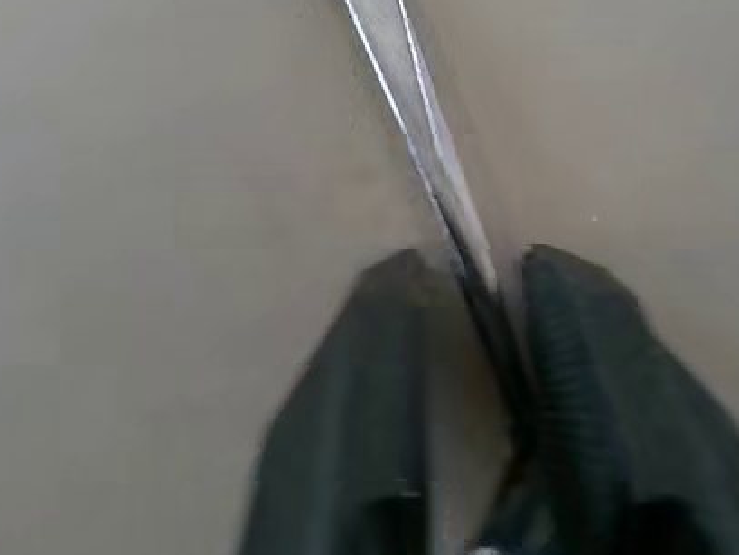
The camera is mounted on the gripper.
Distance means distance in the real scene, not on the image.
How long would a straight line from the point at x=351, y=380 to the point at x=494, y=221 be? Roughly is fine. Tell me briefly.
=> Roughly 0.04 metres.
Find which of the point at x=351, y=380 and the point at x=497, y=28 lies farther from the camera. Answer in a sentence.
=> That would be the point at x=497, y=28.
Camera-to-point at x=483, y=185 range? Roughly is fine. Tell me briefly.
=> Approximately 0.10 metres.
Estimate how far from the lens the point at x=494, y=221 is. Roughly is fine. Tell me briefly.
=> Close to 0.10 metres.
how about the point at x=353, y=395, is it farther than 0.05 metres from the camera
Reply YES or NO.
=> YES
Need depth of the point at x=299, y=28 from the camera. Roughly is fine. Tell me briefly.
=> 0.11 metres, roughly.
